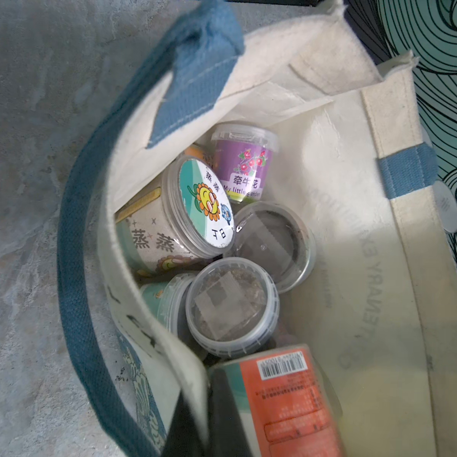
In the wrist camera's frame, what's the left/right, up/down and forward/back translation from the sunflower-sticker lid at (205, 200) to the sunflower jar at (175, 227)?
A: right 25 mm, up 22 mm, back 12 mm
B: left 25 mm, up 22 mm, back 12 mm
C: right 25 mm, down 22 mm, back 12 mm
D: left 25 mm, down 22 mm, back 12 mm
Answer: D
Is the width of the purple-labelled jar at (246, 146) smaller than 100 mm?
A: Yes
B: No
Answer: A
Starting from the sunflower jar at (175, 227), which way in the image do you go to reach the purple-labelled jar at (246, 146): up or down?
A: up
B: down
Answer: A
